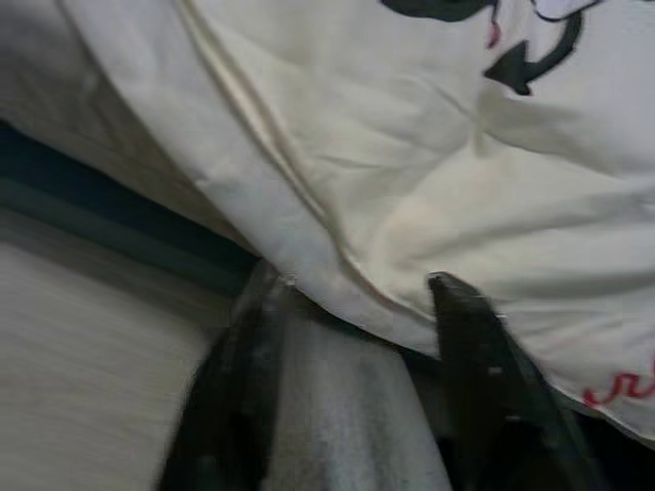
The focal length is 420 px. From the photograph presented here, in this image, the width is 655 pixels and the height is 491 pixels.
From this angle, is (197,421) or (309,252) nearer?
(197,421)

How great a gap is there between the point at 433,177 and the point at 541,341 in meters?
0.106

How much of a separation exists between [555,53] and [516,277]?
0.113m

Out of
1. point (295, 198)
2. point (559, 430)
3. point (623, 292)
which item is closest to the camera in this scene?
point (559, 430)

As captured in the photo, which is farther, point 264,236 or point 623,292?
point 623,292

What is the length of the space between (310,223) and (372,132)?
1.91 inches

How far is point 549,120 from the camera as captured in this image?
0.675 feet

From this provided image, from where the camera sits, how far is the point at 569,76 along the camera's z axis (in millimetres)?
208

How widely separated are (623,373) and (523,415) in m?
0.207

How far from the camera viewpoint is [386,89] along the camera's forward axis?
0.184 metres

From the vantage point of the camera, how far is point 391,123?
0.607 feet

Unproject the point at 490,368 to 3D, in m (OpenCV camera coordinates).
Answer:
(0.029, 0.023, 0.076)

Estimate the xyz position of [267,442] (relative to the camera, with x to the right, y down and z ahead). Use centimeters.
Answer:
(-1.2, 3.7, 7.7)

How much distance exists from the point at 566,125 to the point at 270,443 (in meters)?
0.209

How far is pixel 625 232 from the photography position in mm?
214

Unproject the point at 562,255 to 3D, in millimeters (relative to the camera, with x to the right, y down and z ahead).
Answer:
(115, 4, 207)

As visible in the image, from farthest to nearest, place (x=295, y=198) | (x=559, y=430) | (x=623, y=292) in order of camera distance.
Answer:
1. (x=623, y=292)
2. (x=295, y=198)
3. (x=559, y=430)

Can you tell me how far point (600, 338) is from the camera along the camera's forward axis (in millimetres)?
223

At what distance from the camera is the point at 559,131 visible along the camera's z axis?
0.208m

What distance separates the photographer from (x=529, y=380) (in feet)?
0.244

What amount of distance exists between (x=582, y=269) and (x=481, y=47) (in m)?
0.121

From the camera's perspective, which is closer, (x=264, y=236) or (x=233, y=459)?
(x=233, y=459)

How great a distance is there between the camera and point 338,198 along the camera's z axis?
0.592 ft
